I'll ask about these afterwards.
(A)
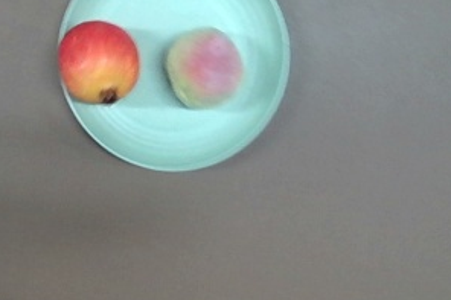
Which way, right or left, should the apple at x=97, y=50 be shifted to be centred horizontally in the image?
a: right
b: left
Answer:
a
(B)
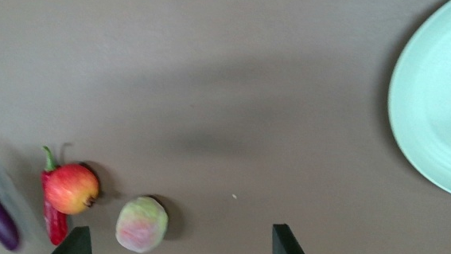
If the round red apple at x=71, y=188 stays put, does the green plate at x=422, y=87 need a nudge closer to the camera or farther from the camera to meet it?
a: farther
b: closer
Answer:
a
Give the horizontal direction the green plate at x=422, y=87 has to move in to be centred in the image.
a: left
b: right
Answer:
a
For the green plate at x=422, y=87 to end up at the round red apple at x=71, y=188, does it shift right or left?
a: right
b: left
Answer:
b
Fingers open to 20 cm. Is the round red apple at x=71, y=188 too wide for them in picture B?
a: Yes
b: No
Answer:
b
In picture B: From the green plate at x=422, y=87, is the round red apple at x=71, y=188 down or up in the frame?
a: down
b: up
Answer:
a
